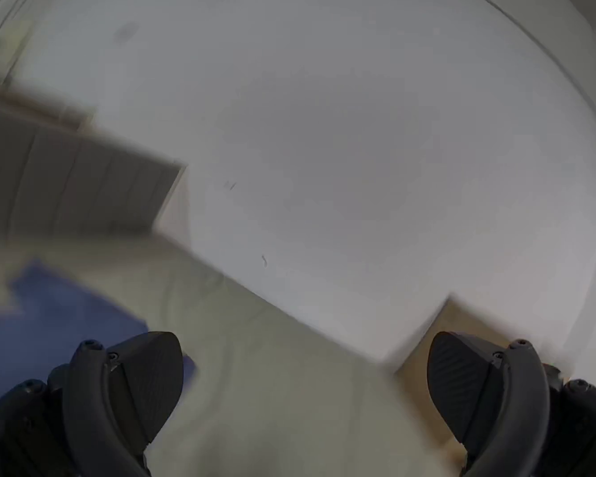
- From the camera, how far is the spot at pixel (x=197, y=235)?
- 120.3 centimetres
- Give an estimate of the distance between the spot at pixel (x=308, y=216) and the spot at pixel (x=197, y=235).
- 55.6 centimetres
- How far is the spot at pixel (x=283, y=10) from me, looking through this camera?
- 109.6 centimetres
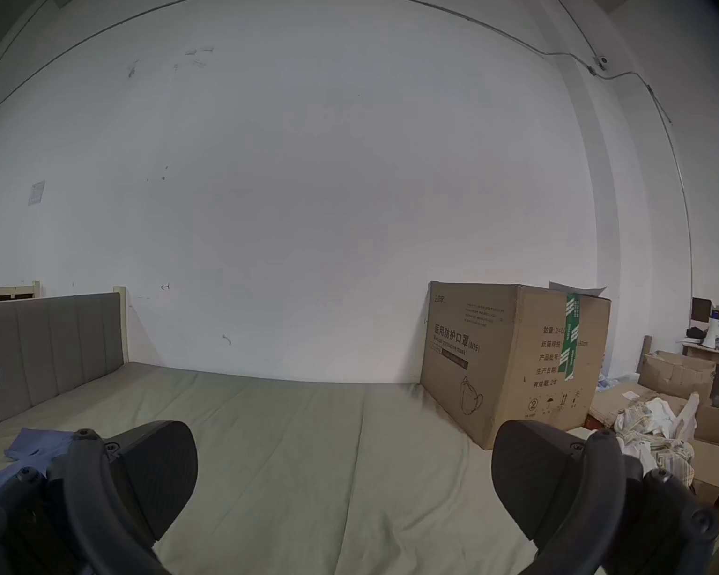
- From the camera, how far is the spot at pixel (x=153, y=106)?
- 98.4 centimetres
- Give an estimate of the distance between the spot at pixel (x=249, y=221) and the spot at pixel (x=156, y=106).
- 100.8 centimetres
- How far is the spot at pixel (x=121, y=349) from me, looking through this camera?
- 92.5 centimetres
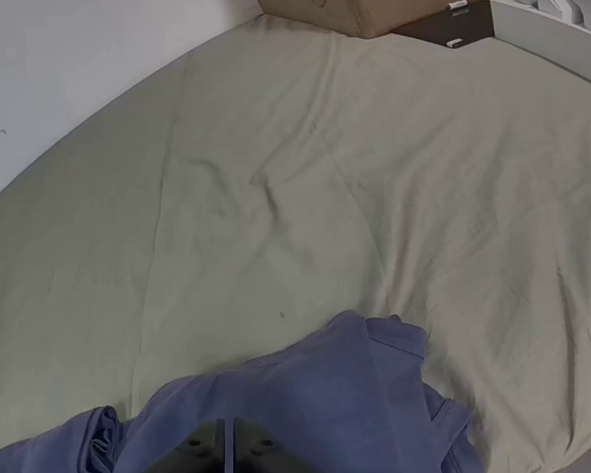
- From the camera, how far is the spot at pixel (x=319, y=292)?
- 27.4 centimetres
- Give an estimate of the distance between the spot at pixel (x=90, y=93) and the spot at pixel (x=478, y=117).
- 107.0 centimetres
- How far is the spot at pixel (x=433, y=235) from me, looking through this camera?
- 27.6 centimetres
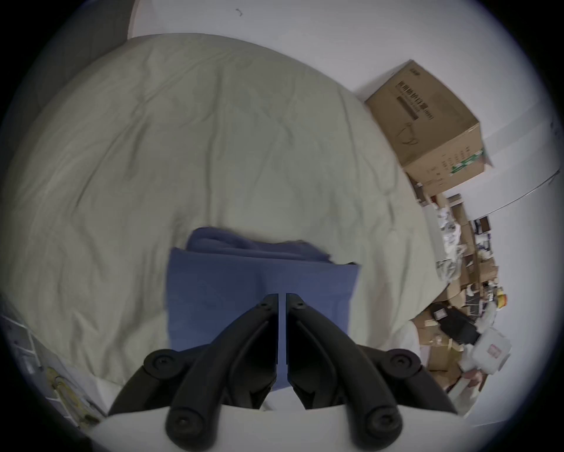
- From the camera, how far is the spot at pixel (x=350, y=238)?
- 28.7 centimetres
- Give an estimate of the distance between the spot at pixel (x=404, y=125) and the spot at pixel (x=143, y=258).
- 106.5 centimetres
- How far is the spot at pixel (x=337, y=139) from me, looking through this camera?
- 38.9 centimetres
